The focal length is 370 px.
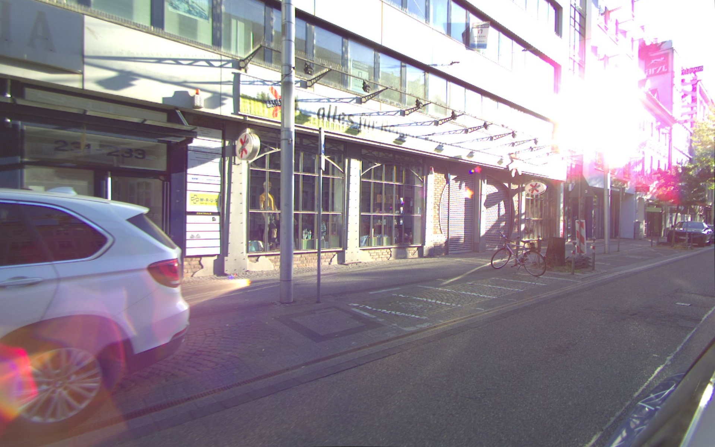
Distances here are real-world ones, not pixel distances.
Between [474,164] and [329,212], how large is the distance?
7989 mm

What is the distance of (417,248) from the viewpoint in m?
13.6

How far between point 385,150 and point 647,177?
31361mm

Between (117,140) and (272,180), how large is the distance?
9248 millimetres

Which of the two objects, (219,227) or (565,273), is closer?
(219,227)

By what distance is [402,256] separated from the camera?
13.1 meters

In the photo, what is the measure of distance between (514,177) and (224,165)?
46.9 ft

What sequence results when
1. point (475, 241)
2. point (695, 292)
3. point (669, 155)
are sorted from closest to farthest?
point (695, 292) < point (475, 241) < point (669, 155)

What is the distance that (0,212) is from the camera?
2.64 metres

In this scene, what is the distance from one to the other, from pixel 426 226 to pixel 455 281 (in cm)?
528

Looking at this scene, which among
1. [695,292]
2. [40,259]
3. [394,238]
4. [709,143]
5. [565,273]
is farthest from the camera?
[709,143]

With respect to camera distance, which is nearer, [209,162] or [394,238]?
[209,162]

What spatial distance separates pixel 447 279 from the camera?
8934mm

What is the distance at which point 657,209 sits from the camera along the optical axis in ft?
119

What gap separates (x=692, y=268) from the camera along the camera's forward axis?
12.0 m

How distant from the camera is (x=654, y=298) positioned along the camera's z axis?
7.22 meters

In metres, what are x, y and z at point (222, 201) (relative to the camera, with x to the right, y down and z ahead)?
(-3.15, -0.40, 8.93)

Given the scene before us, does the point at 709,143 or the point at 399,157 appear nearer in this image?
the point at 399,157

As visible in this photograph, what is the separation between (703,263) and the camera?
1322 centimetres

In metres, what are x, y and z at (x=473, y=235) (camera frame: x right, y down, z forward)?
(5.33, 0.69, 16.34)

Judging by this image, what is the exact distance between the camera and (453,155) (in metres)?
14.0

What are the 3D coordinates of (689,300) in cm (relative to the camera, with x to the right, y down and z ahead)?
(648, 150, 711)

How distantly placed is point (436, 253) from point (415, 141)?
14.2 ft
